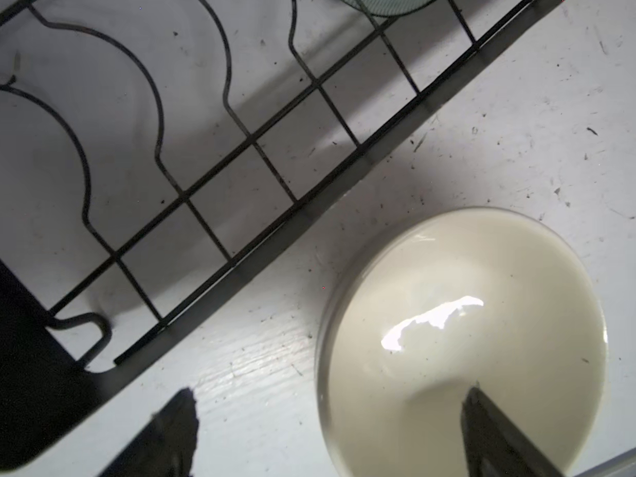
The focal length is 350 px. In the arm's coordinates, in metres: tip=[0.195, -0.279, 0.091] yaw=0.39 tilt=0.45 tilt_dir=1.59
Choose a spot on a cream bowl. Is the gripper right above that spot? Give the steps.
Cream bowl: pixel (466, 358)
Where the gripper would land: (295, 305)
Error right in the picture ~ 0.084 m
Error up in the picture ~ -0.025 m
Picture right, in the arm's axes = (cos(yaw), sin(yaw)) = (cos(0.39), sin(0.39)) = (0.925, 0.380)
Picture up, in the arm's axes = (-sin(yaw), cos(yaw)) = (-0.380, 0.925)
Move = error right * picture right + error up * picture up = 0.084 * (0.925, 0.380) + (-0.025) * (-0.380, 0.925) = (0.087, 0.009) m
Target = tip + move = (0.195, -0.279) + (0.087, 0.009) = (0.282, -0.270) m
Length of the move = sqrt(0.087**2 + 0.009**2) = 0.087 m
Lined up (within 0.02 m)? 0.087 >= 0.02, so no
